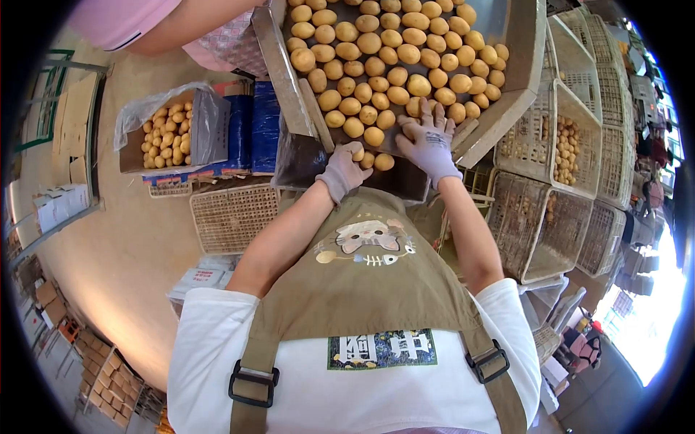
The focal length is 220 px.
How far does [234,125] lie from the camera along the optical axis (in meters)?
0.797

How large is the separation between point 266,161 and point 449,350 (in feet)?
2.693

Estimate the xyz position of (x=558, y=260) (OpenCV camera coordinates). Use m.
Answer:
(1.071, 0.220, 0.744)

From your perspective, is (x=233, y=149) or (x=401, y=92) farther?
(x=233, y=149)

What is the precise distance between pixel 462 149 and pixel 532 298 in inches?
38.00

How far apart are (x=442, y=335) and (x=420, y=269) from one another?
8.5 cm

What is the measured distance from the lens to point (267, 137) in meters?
0.781

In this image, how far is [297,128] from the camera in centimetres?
36.1

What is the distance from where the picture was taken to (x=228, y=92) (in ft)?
2.383

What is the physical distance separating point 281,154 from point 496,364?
1.805 feet

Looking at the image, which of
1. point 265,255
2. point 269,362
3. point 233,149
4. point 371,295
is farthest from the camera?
point 233,149

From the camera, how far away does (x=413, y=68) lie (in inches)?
15.32

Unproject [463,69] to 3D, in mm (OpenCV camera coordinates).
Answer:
(264, -338, 380)

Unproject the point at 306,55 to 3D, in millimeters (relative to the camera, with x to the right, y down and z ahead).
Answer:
(-74, -287, 317)

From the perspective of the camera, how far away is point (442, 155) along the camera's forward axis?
1.214ft

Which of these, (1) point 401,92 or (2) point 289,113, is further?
(1) point 401,92

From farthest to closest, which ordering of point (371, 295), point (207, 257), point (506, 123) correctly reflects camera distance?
point (207, 257), point (506, 123), point (371, 295)

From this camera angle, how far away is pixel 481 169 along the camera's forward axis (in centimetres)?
82.6

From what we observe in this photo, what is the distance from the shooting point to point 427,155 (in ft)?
1.238

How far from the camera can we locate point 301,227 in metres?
0.365

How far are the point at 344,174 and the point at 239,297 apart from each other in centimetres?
27.6

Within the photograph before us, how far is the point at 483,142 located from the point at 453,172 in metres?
0.114

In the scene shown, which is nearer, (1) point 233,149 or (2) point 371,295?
(2) point 371,295
